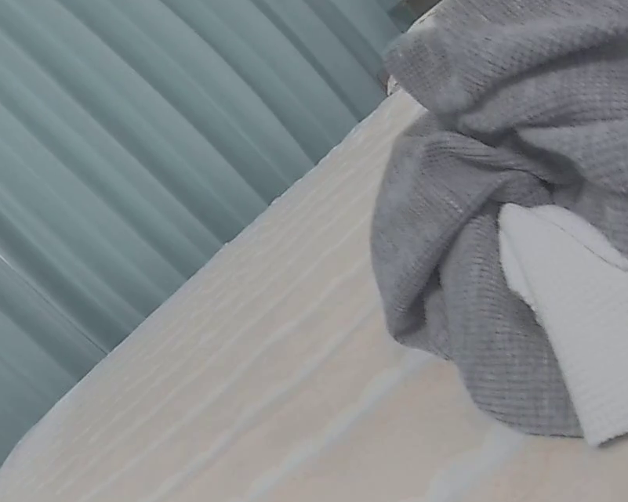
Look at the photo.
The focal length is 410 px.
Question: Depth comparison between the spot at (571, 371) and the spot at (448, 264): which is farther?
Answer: spot at (448, 264)

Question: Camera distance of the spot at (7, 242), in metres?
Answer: 1.154

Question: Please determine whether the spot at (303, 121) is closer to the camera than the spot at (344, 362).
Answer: nope

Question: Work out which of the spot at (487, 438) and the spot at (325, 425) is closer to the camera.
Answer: spot at (487, 438)

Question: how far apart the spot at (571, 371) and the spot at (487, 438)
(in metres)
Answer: 0.047

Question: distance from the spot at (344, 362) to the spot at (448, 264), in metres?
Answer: 0.099

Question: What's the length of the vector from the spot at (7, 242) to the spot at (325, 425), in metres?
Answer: 1.416

